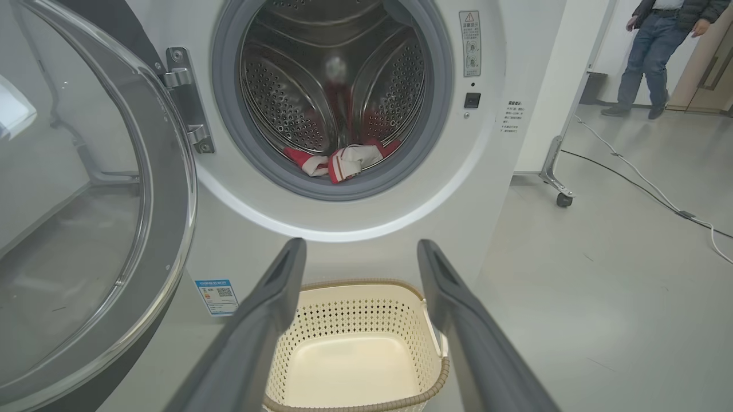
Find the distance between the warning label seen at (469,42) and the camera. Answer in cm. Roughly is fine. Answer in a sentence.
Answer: From the lens, the warning label seen at (469,42) is about 34 centimeters away.
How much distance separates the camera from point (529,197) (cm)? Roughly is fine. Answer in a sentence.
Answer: From the viewpoint of this photo, point (529,197) is 111 centimeters away.
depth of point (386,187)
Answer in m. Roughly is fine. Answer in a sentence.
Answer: Point (386,187) is at a depth of 0.45 meters.
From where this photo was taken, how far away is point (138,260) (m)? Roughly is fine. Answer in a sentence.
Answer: In this image, the depth of point (138,260) is roughly 0.27 meters.
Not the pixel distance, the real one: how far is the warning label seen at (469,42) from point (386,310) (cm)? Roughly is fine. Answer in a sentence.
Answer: distance from the warning label seen at (469,42) to point (386,310) is roughly 46 centimeters
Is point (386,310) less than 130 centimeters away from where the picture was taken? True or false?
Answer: true
